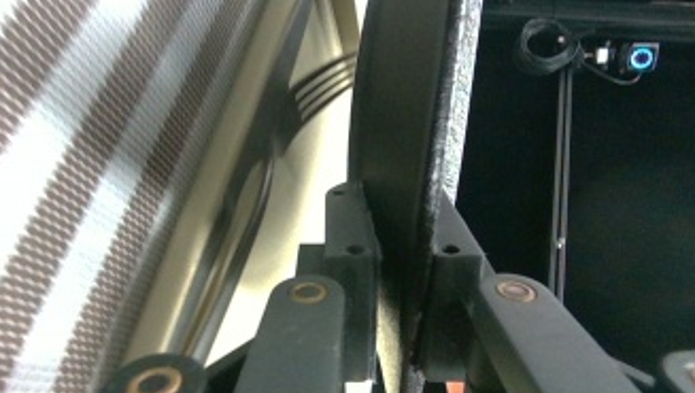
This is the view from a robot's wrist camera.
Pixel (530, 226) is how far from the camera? ~122.0 cm
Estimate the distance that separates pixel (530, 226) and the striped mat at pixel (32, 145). ~126.0 cm
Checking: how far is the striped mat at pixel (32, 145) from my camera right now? ~8.5 cm
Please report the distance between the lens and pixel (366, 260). ~8.1 cm
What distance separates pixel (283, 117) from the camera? ~18.8 cm
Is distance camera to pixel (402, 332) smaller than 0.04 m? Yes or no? No
